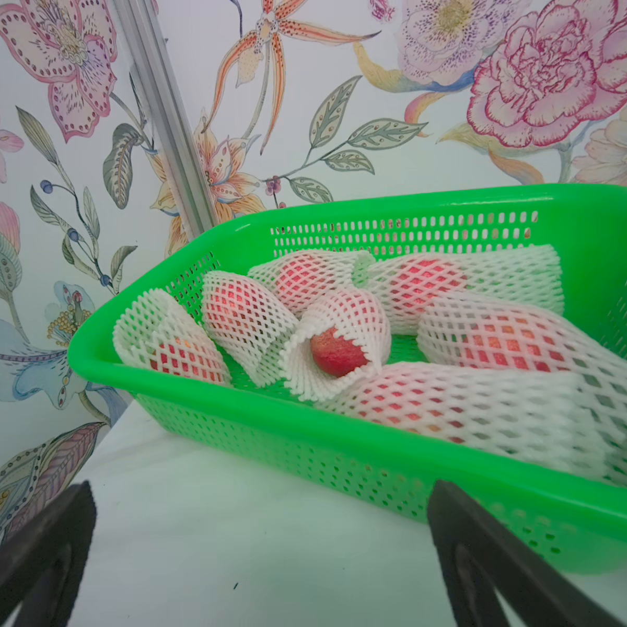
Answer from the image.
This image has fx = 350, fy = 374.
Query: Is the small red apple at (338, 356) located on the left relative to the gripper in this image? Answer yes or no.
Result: No.
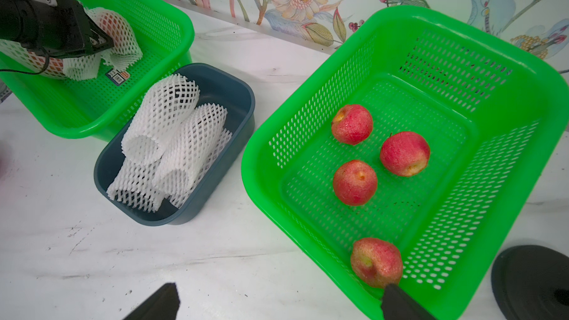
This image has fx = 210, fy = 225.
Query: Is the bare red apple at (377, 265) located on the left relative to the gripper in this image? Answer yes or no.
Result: No.
